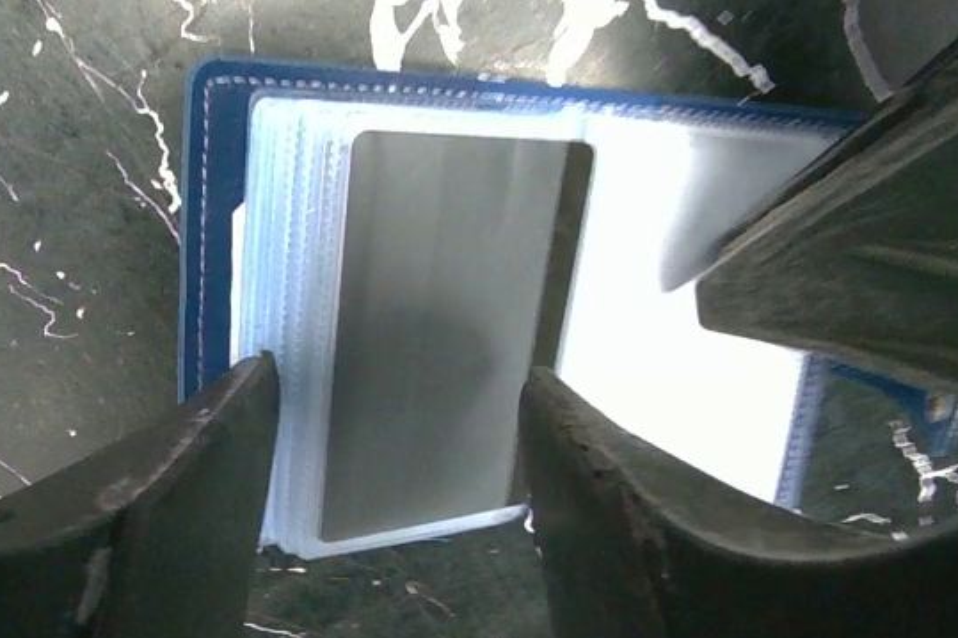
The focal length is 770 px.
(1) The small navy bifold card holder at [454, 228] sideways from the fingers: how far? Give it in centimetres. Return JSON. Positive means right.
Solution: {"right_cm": 1.2}
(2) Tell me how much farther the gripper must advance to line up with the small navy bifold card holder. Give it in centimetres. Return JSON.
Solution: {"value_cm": 3.0}
